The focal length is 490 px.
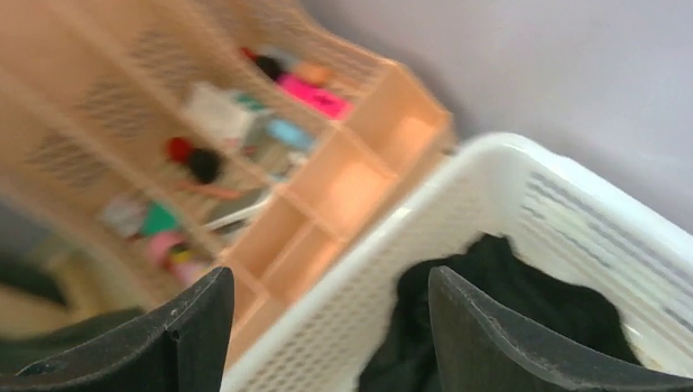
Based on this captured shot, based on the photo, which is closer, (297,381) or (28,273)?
(297,381)

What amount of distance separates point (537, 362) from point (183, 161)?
54.6cm

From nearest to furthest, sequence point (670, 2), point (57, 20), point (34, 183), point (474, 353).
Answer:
point (474, 353)
point (670, 2)
point (57, 20)
point (34, 183)

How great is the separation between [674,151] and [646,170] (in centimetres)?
3.7

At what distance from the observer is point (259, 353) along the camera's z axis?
1.178 feet

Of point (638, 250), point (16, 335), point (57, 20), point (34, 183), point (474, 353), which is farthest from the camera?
point (34, 183)

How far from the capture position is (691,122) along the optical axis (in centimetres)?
29.2

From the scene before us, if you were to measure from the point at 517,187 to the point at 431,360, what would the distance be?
15.4 centimetres

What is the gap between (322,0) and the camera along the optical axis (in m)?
0.574

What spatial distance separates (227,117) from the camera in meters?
0.563

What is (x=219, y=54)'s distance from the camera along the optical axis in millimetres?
551

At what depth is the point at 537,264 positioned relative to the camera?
0.403 meters

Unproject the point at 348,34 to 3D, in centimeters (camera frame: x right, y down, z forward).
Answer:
(0.2, -19.0, 58.7)

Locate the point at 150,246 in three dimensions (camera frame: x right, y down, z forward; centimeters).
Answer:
(-21.4, 5.6, 52.5)

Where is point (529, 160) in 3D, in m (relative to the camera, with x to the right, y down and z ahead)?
(0.136, -0.026, 0.367)

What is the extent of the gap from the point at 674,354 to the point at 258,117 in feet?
1.479

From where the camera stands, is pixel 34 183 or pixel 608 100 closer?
pixel 608 100

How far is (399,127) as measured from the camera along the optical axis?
49.2 cm

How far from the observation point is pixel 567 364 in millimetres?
74

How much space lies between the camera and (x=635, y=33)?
0.277 meters

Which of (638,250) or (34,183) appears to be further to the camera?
(34,183)

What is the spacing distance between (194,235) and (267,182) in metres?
0.106

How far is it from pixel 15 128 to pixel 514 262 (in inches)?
19.41
